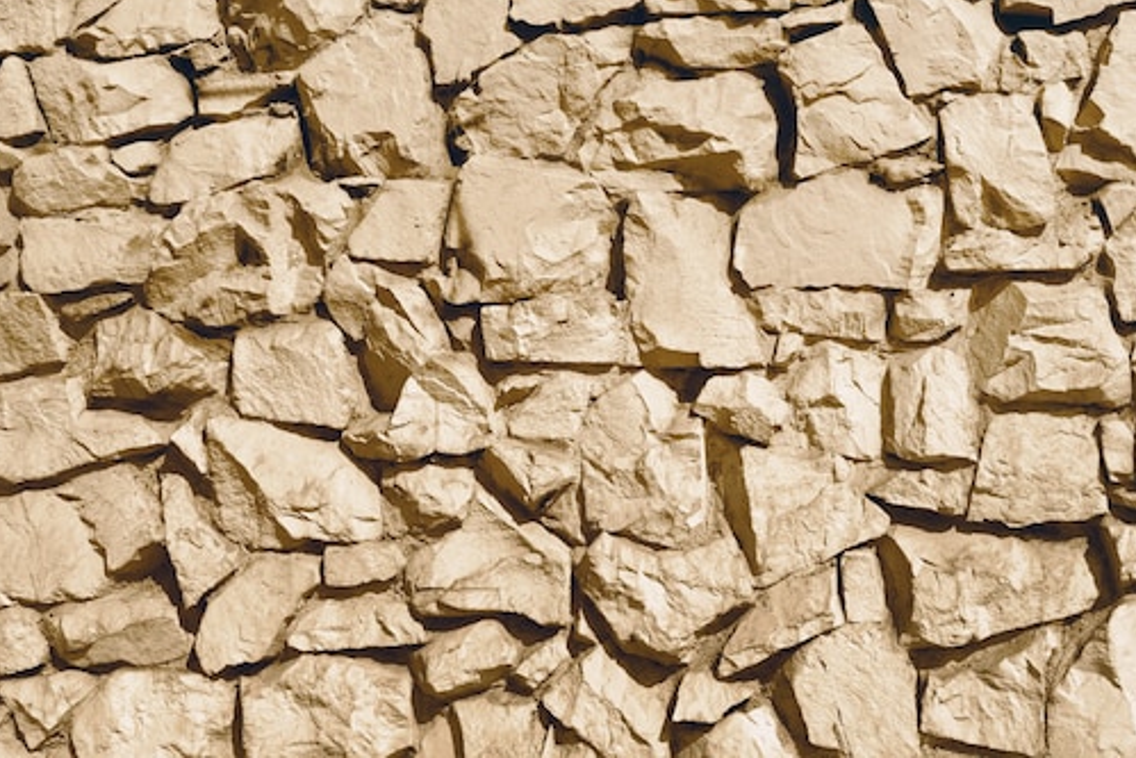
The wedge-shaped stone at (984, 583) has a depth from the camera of 76.7 in.
